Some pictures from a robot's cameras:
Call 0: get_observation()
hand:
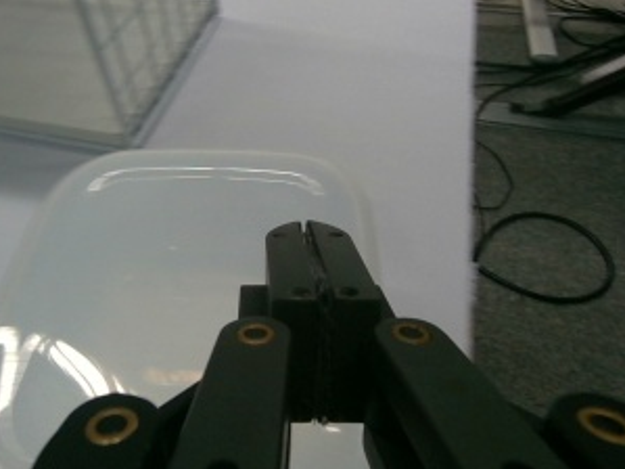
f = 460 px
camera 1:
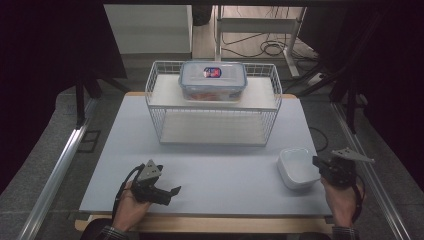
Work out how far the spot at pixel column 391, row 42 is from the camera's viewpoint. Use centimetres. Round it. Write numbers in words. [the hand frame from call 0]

thirty-two centimetres

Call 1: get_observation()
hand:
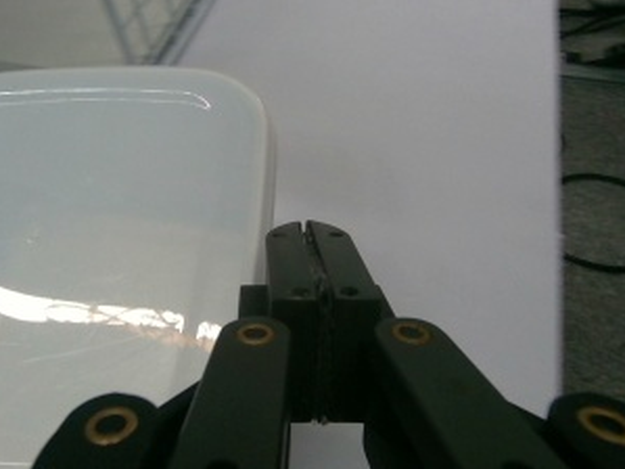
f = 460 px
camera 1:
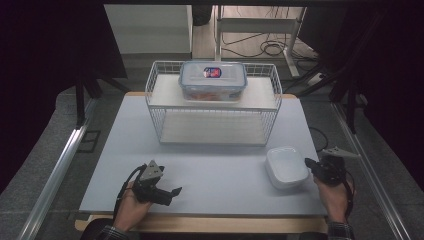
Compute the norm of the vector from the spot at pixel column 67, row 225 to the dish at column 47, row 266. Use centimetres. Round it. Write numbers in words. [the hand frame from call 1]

two centimetres

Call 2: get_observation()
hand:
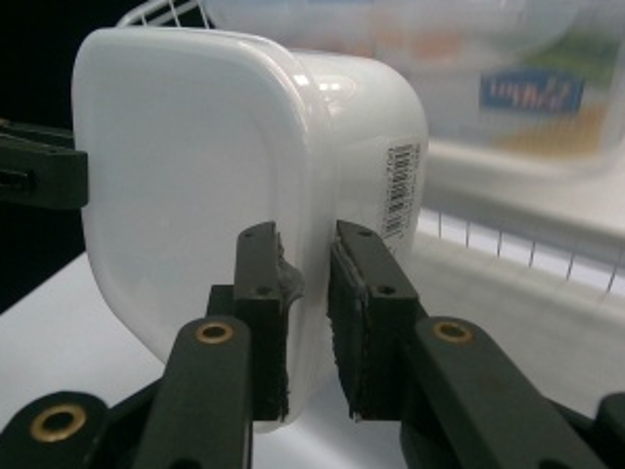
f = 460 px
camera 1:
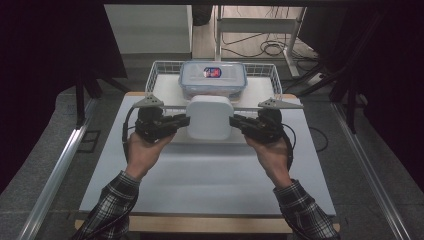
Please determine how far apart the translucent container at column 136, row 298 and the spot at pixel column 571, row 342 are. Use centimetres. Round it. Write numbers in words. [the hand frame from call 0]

ninety-two centimetres

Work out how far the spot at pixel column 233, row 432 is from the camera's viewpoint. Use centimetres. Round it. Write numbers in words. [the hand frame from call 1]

five centimetres

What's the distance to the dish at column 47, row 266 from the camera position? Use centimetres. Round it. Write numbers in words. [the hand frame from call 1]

seventeen centimetres

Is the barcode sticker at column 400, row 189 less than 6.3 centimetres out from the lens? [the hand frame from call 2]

nope

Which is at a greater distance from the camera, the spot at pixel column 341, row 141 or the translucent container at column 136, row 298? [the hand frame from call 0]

the spot at pixel column 341, row 141

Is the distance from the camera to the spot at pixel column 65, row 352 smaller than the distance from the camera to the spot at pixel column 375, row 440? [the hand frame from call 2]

nope

